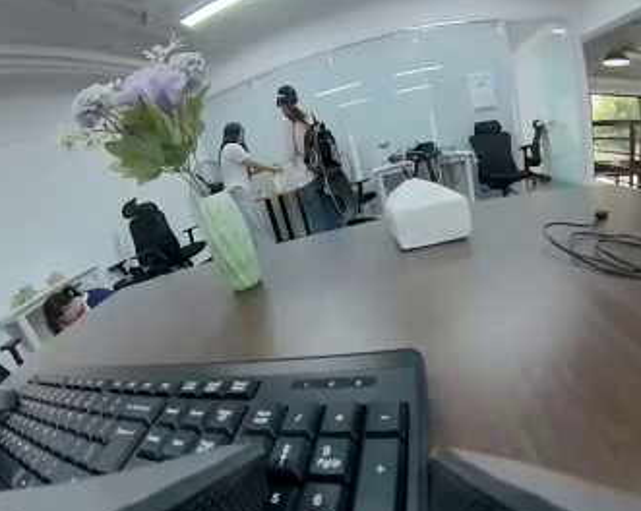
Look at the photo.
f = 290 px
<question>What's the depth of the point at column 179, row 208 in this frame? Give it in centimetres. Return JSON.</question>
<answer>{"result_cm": 390.8}</answer>
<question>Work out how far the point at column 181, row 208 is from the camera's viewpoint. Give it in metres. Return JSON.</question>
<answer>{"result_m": 3.941}</answer>
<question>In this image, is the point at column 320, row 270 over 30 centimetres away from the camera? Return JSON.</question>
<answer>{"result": true}</answer>
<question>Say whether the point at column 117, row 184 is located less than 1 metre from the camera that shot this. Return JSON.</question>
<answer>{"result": false}</answer>
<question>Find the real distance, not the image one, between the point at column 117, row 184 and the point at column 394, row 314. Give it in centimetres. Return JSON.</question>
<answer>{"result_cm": 379.8}</answer>
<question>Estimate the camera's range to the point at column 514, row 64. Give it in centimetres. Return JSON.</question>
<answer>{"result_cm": 287.1}</answer>
